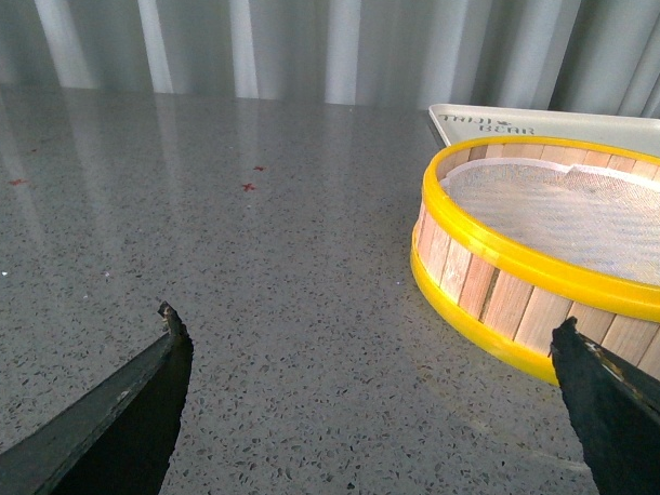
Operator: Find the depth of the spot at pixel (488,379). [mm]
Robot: The photo places the spot at pixel (488,379) at a depth of 226 mm.
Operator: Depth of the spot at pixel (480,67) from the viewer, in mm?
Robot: From where the picture was taken, the spot at pixel (480,67) is about 690 mm away.
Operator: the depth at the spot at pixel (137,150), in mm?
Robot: The distance from the camera to the spot at pixel (137,150) is 488 mm.
